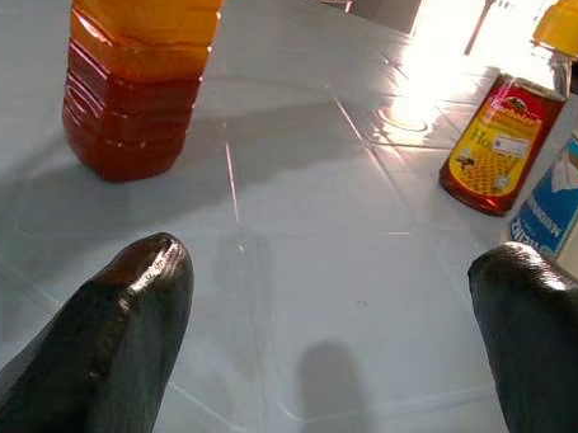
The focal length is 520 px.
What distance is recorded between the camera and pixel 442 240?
1.012ft

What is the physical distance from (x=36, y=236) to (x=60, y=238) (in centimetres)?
1.0

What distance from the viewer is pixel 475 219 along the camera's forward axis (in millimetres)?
342

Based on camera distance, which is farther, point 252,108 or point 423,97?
point 423,97

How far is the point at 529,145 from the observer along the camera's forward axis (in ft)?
1.059

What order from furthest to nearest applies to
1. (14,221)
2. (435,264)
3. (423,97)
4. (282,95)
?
1. (423,97)
2. (282,95)
3. (435,264)
4. (14,221)

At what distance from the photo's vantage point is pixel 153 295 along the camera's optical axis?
0.080 meters

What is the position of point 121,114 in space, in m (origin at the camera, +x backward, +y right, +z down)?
(-0.249, -0.082, -0.049)

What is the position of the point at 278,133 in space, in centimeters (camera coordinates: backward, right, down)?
(-38.1, -0.8, -6.1)

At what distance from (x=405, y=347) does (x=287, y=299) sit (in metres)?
0.056

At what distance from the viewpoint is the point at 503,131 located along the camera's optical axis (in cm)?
32.6

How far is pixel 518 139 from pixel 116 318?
31.1 centimetres

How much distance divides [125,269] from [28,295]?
0.461ft

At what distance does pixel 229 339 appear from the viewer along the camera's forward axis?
201 mm

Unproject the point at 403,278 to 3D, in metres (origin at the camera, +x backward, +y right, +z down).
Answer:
(-0.266, 0.059, 0.033)

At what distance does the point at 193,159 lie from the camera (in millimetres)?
316

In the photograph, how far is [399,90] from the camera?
0.551 m

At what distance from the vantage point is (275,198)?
0.989ft

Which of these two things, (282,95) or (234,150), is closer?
(234,150)

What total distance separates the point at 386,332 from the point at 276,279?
0.056 meters

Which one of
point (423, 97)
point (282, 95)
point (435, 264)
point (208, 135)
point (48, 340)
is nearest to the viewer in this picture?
point (48, 340)

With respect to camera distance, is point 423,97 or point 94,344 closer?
point 94,344

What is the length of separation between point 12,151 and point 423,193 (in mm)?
258
